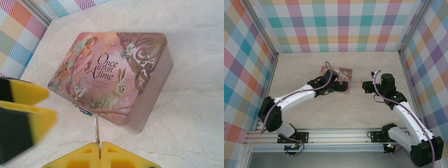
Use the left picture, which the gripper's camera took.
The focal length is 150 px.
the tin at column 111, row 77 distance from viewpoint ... 0.29 meters.
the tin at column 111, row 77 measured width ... 0.18 meters.
